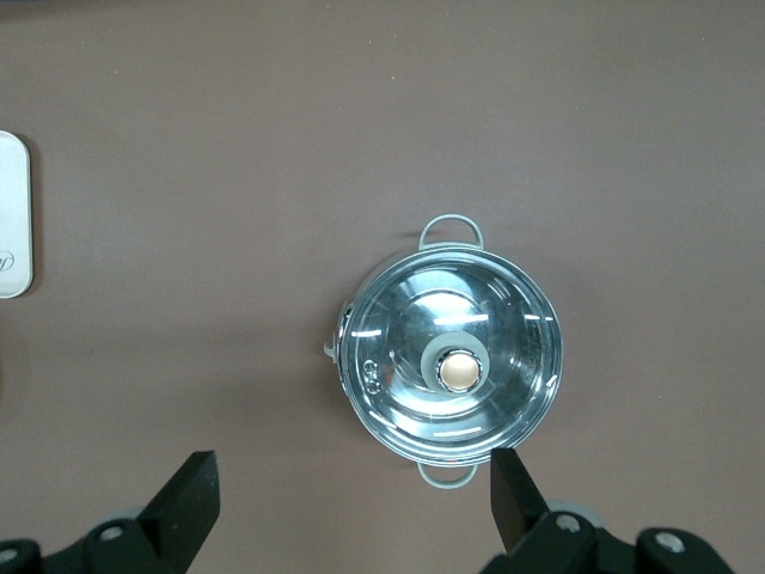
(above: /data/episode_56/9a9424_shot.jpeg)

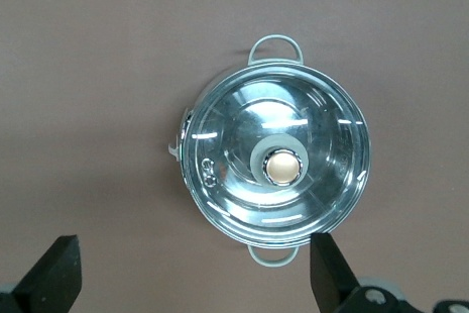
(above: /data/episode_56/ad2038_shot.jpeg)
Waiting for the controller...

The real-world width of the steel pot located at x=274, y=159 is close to twenty-five centimetres.
